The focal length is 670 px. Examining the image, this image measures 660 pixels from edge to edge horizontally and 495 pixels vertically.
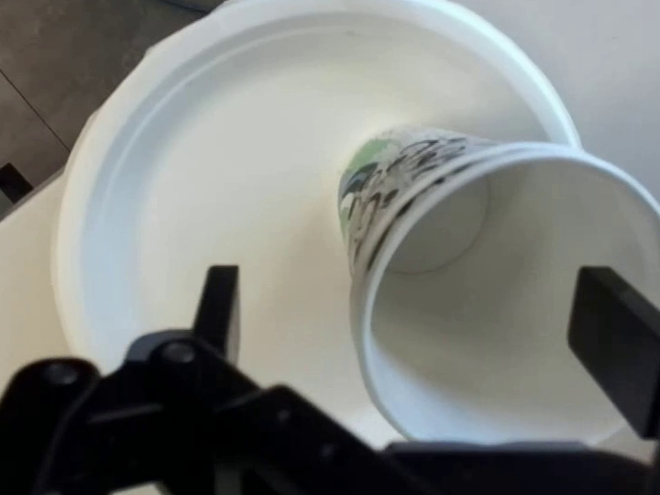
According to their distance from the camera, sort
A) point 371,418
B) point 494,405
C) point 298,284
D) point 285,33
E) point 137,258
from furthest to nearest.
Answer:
point 371,418 → point 298,284 → point 137,258 → point 285,33 → point 494,405

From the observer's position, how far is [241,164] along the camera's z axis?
27.7 cm

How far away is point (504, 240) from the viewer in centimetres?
26.7

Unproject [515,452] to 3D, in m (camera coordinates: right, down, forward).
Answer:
(0.026, 0.029, 0.099)

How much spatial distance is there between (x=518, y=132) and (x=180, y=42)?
138 mm

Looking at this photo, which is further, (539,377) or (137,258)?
(137,258)

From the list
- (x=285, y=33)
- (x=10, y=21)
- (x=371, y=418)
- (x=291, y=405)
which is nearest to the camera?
(x=291, y=405)

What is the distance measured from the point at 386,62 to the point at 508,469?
19.6 cm

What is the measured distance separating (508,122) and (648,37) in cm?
7.3

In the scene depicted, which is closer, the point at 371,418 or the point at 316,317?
the point at 316,317

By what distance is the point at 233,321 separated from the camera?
0.13 m

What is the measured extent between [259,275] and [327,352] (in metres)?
0.05

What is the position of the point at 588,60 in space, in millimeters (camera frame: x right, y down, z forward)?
(107, -78, 288)

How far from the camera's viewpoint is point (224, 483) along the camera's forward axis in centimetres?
9.8

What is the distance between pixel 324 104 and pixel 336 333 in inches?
4.12

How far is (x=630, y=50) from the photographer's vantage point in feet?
0.95

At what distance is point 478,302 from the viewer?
26.5cm

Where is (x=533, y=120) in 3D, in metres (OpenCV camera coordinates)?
(0.080, -0.051, 0.272)

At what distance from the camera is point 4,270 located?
0.925ft

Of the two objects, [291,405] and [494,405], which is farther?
[494,405]

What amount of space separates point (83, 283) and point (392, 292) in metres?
0.13

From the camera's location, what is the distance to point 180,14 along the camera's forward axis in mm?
1043

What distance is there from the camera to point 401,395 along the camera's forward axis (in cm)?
20.9
